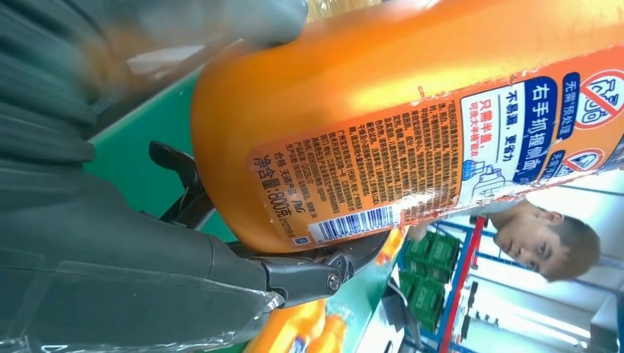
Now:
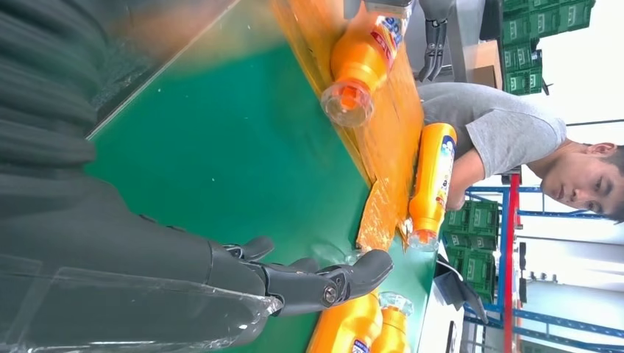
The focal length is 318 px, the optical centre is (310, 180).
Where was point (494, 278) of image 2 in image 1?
[440, 309]
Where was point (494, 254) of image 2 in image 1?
[445, 287]
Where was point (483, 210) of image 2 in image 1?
[445, 244]
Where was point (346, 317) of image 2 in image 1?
[293, 316]
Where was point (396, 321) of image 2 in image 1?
[337, 329]
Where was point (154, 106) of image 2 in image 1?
[173, 105]
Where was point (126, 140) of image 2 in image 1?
[145, 131]
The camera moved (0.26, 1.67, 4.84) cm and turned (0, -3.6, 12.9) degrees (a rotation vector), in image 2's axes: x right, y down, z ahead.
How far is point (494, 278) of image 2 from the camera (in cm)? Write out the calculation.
In image 1: (440, 309)
Lens distortion: small
With the camera's turn undone = (440, 309) rotated by (0, 3.6, -12.9) degrees = (491, 277)
Parallax in x = 491 - 494 = -3 px, too small to triangulate
Estimated depth ≈ 239.7 cm
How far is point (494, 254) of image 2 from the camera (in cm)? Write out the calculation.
In image 1: (445, 287)
Lens distortion: small
With the camera's turn undone = (445, 287) rotated by (0, 3.6, -12.9) degrees = (491, 254)
Parallax in x = 491 - 494 = -3 px, too small to triangulate
Estimated depth ≈ 249.7 cm
